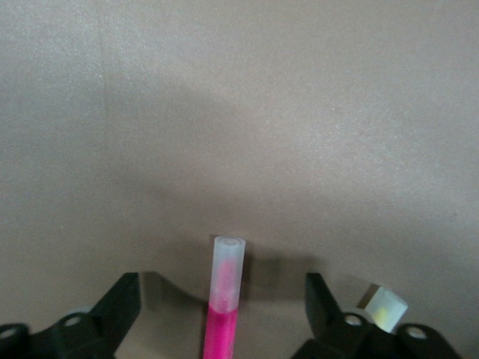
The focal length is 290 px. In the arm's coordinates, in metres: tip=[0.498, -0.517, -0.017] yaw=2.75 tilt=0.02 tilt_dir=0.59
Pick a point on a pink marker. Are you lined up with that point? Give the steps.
Pink marker: pixel (228, 254)
Going straight down, the gripper lands at: (223, 292)
Error right in the image ≈ 0.005 m
Error up in the image ≈ 0.028 m
Image right, in the arm's axes = (cos(yaw), sin(yaw)) = (cos(2.75), sin(2.75)) = (-0.924, 0.382)
Image up, in the arm's axes = (-sin(yaw), cos(yaw)) = (-0.382, -0.924)
Move = error right · image right + error up · image up = 0.005 · (-0.924, 0.382) + 0.028 · (-0.382, -0.924) = (-0.015, -0.024) m
Target = tip + move = (0.498, -0.517) + (-0.015, -0.024) = (0.483, -0.541) m
Length of the move = √((-0.015)² + (-0.024)²) = 0.028 m
Lined up (within 0.02 m)? 0.028 ≥ 0.02, so no
